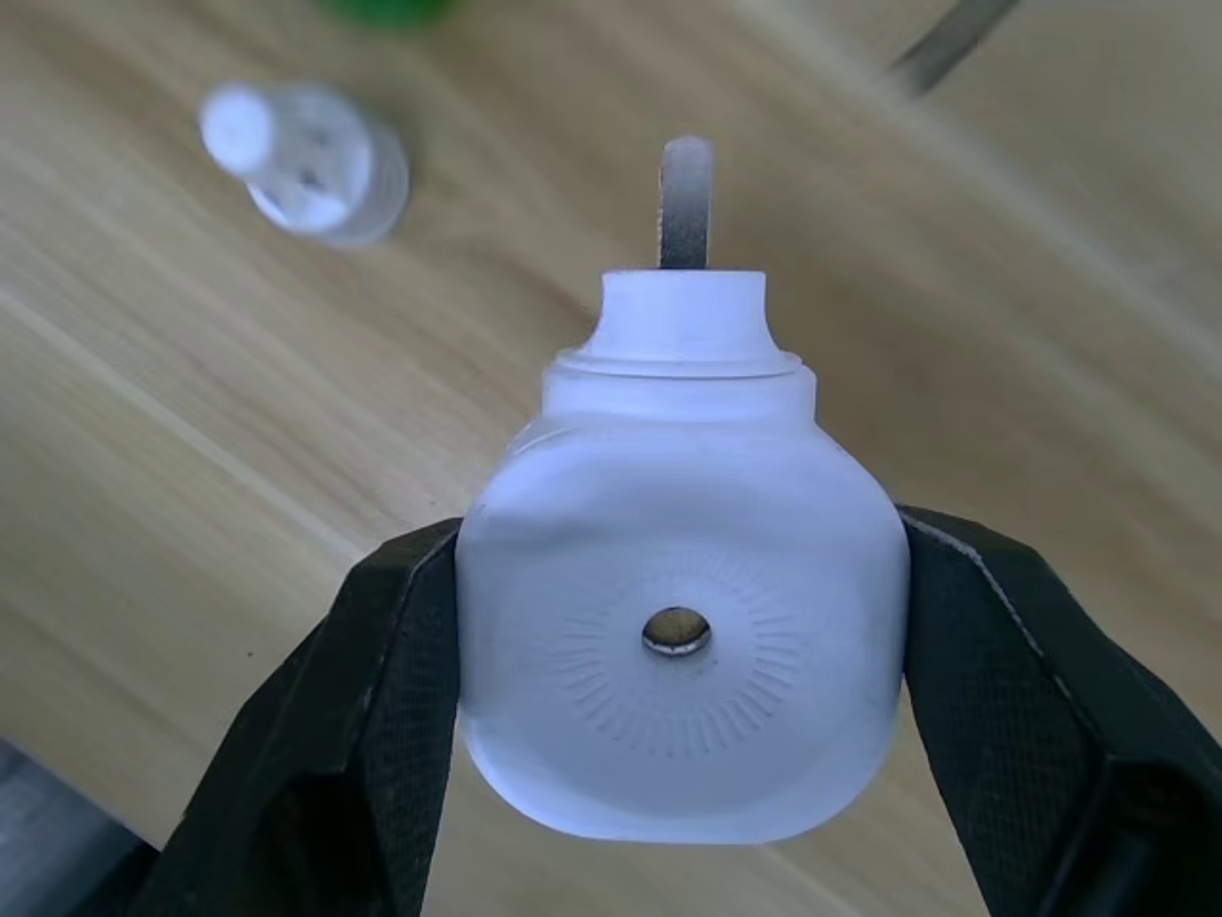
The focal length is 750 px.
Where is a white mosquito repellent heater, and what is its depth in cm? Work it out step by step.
Position in the image: (678, 633)
Edges: (682, 140), (682, 839)
Size in the image = 839 − 140 = 699 px
Real size ≈ 8.7 cm
Distance from the camera = focal length × real size ÷ size in the image = 750 × 8.7 ÷ 699 = 9.3 cm
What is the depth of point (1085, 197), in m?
0.138
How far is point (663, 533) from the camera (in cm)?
8.6
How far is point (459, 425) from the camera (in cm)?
15.8
